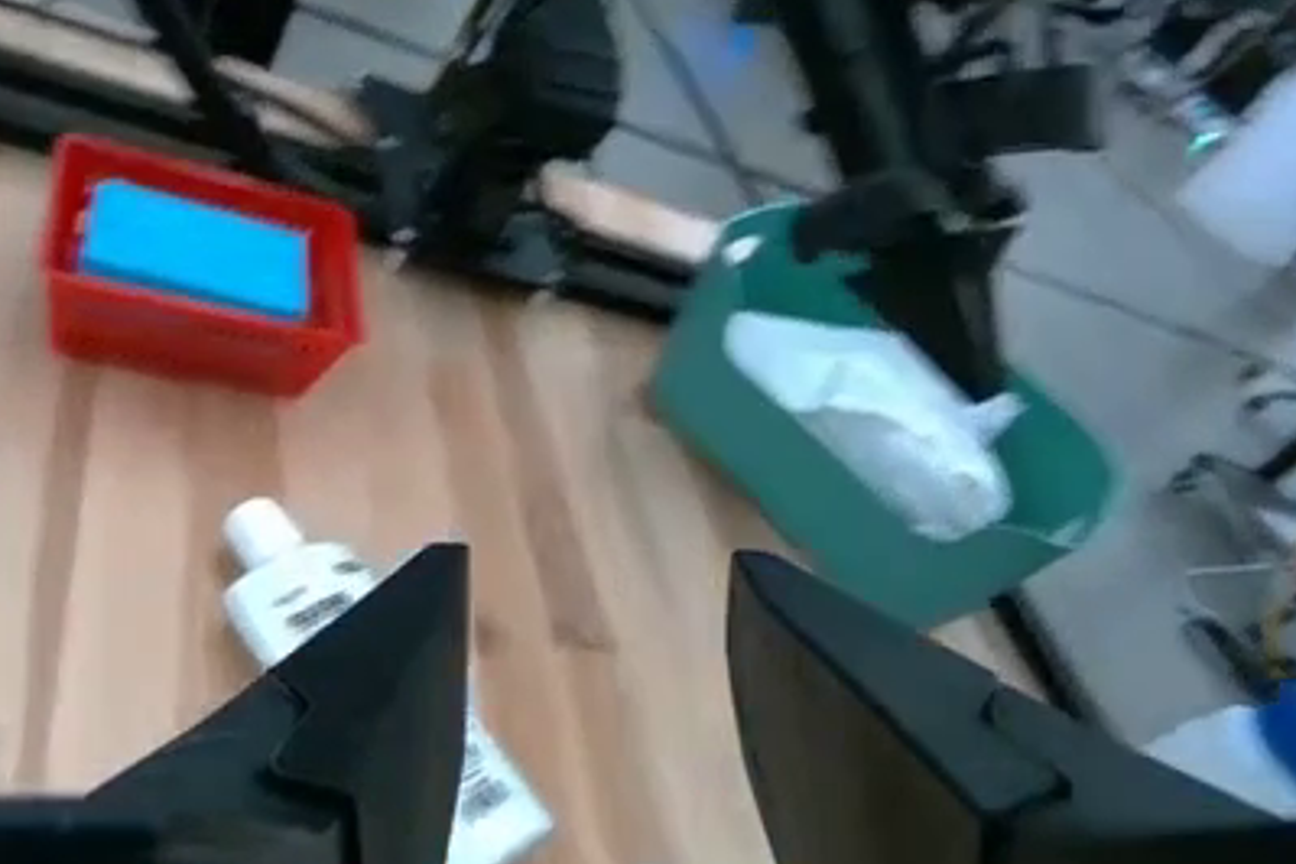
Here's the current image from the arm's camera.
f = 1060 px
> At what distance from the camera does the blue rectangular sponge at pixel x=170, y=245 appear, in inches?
19.6 in
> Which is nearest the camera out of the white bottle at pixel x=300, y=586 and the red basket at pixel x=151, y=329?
the white bottle
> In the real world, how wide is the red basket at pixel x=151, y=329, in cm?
15.1 cm
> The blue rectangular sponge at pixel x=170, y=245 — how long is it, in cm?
10.6 cm
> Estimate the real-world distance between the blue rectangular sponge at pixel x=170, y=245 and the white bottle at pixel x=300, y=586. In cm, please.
18.1 cm
